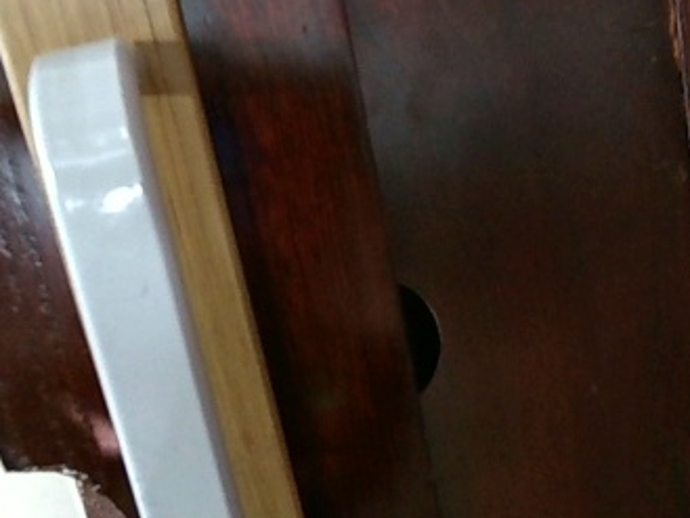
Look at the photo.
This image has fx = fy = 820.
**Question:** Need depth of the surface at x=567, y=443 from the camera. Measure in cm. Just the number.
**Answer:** 24.9

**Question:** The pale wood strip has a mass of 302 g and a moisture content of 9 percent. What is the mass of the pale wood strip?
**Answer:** The pale wood strip has a mass of 302 g.

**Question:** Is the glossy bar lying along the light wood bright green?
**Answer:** No, the glossy bar is white, not green.

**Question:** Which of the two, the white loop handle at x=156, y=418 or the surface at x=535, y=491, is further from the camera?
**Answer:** surface at x=535, y=491

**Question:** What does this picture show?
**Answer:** It is a close-up of dark reddish-brown wooden surfaces, with a glossy white bar-like piece against a pale wood strip on the left and a dark rounded opening near the middle.

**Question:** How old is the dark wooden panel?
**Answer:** I can't tell the panel's age from the photo.

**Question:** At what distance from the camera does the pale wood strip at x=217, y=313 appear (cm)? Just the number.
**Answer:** 13.0

